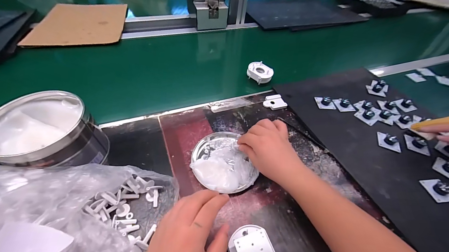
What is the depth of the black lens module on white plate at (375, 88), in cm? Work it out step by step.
Edge pixels: (365, 86), (388, 86)
Real size ≈ 6.7 cm
Apparent size = 388 − 365 = 23 px
Focal length ≈ 190 px
Distance from the camera = focal length × real size / apparent size = 190 × 6.7 / 23 = 55.3 cm
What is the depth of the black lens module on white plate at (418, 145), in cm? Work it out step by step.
Edge pixels: (404, 134), (430, 155)
Real size ≈ 7.3 cm
Apparent size = √((430 − 404)² + (155 − 134)²) = 33 px
Distance from the camera = focal length × real size / apparent size = 190 × 7.3 / 33 = 42.0 cm
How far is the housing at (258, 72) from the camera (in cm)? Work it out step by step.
Edge pixels: (248, 64), (270, 79)
Real size ≈ 7.6 cm
Apparent size = √((270 − 248)² + (79 − 64)²) = 27 px
Distance from the camera = focal length × real size / apparent size = 190 × 7.6 / 27 = 53.5 cm
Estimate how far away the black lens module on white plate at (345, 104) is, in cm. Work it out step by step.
Edge pixels: (332, 99), (355, 110)
Real size ≈ 6.6 cm
Apparent size = √((355 − 332)² + (110 − 99)²) = 25 px
Distance from the camera = focal length × real size / apparent size = 190 × 6.6 / 25 = 50.2 cm
